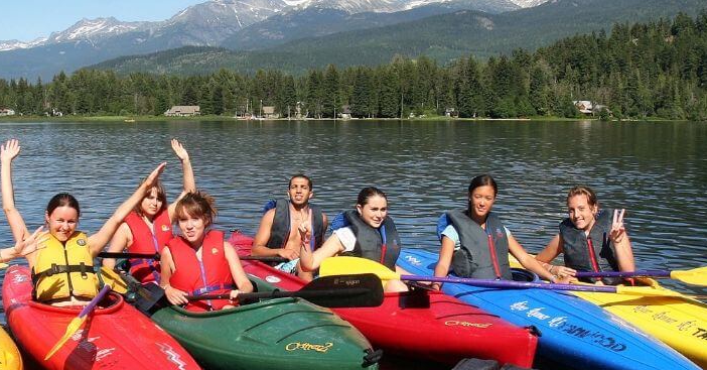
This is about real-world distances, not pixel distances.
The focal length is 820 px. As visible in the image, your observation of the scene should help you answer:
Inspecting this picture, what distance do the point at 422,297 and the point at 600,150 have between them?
141 ft

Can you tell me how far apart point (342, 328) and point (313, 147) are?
154 ft

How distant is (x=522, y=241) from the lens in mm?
18418

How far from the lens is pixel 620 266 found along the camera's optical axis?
1061cm

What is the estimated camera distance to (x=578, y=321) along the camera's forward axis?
348 inches

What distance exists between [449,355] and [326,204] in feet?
53.5

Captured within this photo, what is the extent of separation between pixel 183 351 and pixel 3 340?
63.9 inches

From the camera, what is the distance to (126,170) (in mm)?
35981

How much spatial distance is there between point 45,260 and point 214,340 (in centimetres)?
193

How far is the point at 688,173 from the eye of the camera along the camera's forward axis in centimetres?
3376

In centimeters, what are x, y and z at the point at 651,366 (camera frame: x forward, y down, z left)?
(793, 173, -283)

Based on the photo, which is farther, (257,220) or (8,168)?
(257,220)

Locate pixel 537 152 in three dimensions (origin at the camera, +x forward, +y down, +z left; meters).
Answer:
(47.65, -1.84, -10.53)

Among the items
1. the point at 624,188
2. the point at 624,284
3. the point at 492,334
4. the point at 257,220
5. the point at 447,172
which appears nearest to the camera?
the point at 492,334

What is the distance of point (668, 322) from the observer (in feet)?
30.2

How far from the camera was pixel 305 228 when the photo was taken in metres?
11.6

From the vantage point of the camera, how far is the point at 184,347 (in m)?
8.47

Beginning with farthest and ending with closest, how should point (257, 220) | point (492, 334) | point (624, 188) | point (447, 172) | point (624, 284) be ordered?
point (447, 172) → point (624, 188) → point (257, 220) → point (624, 284) → point (492, 334)

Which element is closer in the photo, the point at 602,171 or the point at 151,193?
the point at 151,193

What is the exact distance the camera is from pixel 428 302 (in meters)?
9.07

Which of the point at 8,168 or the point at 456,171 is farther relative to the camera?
the point at 456,171

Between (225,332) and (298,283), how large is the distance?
95.1 inches

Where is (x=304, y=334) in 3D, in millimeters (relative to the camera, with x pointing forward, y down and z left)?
(7622, 1400, 460)
